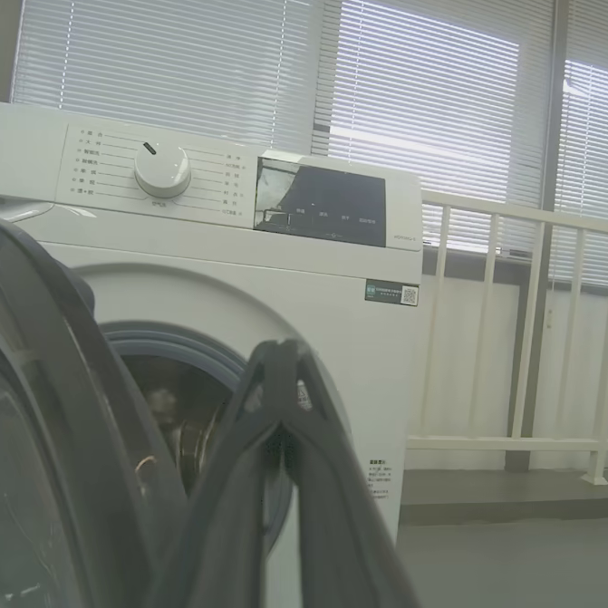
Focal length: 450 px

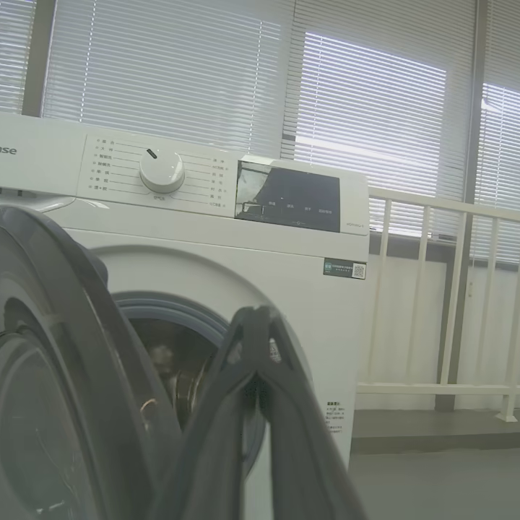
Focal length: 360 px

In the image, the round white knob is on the left.
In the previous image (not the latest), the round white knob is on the left.
